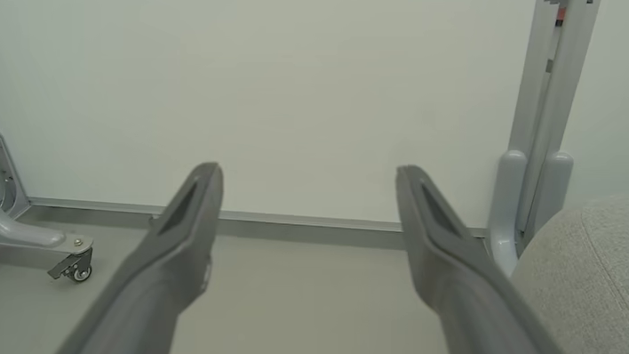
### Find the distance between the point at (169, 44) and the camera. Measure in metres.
Approx. 0.650 m

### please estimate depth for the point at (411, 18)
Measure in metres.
Approx. 0.587 m

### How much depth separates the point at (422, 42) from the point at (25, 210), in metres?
Approx. 0.261 m

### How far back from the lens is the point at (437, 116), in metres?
Approx. 0.655 m

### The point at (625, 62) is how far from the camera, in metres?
Approx. 0.576 m

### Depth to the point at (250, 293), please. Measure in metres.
Approx. 0.732 m

